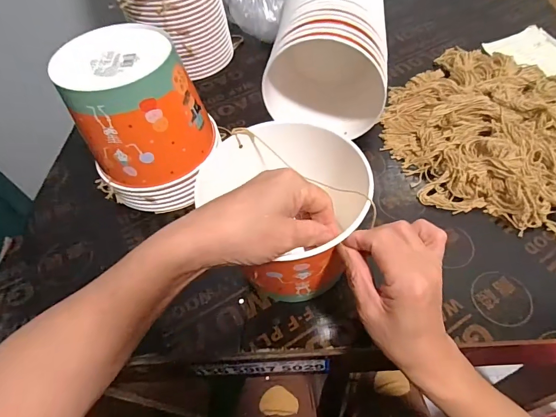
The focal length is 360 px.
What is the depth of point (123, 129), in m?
0.389
